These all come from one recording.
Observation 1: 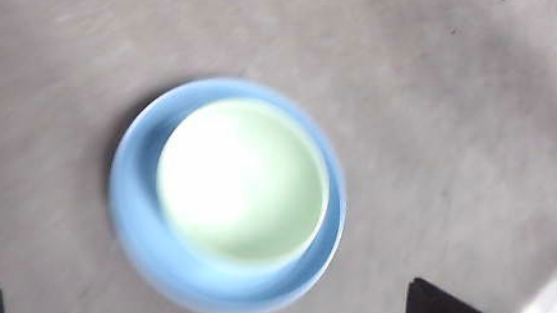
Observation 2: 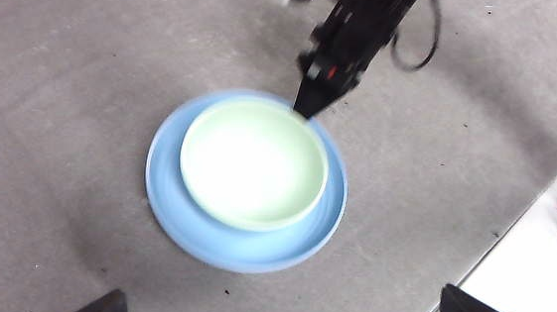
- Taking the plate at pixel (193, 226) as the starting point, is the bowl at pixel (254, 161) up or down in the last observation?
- Up.
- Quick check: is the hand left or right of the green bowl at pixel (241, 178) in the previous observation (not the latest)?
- Left.
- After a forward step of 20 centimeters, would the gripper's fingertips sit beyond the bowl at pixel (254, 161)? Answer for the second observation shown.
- No.
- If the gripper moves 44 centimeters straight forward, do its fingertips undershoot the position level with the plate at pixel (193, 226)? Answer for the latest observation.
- No.
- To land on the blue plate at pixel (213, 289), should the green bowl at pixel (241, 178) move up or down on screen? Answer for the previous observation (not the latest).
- Down.
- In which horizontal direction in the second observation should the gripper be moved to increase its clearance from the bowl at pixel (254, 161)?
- Right.
